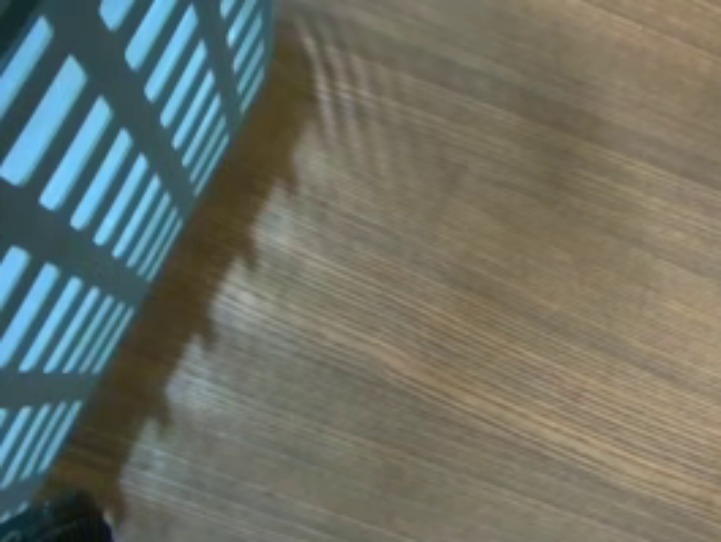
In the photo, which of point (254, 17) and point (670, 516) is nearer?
point (254, 17)

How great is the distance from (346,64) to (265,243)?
89mm

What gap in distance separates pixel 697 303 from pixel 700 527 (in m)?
0.098

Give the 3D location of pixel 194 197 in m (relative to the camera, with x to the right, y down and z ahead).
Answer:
(-0.061, -0.029, 0.358)

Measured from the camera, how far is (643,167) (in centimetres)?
39.7

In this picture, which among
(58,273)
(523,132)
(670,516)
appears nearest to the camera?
(58,273)

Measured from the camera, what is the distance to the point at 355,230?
0.395 meters

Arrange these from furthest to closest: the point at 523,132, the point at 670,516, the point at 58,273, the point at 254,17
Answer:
the point at 523,132
the point at 670,516
the point at 254,17
the point at 58,273

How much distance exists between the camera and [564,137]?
40.0 cm

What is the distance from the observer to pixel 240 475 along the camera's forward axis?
1.243ft

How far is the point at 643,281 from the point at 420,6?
0.541ft

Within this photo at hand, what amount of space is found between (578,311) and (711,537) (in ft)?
0.376

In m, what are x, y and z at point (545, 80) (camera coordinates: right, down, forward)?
(0.087, -0.090, 0.405)

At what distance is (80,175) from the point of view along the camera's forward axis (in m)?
0.209

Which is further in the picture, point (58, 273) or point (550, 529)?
point (550, 529)

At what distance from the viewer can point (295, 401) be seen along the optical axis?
38.3 cm

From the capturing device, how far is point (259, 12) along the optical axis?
0.323 meters

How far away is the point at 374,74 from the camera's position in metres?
0.407

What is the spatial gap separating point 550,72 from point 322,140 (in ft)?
0.362

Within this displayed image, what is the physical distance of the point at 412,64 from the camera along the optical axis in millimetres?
408

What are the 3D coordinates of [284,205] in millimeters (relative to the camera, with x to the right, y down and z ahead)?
(-31, -29, 397)

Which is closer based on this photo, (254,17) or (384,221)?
(254,17)
